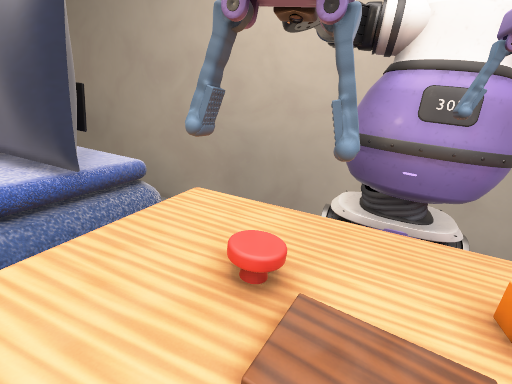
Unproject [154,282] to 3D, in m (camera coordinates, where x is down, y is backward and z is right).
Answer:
(0.078, -0.232, -0.088)

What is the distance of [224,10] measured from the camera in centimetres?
18.0

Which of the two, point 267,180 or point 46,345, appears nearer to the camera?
point 46,345

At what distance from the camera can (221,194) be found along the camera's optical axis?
479mm

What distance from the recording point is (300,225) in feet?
1.281

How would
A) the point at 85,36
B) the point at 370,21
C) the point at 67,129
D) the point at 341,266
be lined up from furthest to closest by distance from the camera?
the point at 85,36 > the point at 67,129 > the point at 370,21 > the point at 341,266

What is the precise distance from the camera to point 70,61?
691mm

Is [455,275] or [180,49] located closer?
[455,275]

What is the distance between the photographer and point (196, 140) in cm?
218.8

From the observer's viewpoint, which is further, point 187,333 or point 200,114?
point 200,114

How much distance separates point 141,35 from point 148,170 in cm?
108.7

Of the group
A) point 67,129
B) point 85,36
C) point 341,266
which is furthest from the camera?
point 85,36

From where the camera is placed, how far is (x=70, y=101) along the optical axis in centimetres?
70.3

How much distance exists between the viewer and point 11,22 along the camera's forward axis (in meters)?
0.628

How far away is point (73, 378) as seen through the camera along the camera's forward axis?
148 millimetres

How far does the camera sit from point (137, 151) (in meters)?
2.413

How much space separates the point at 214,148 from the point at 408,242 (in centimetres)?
190.1

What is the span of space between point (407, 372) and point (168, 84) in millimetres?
2348

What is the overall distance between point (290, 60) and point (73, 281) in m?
1.889

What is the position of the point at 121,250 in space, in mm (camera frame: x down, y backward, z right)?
(59, -273, -136)

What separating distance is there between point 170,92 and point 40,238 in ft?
5.785

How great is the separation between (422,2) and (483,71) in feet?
1.324

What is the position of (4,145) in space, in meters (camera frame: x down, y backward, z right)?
(-0.136, -0.785, -0.734)
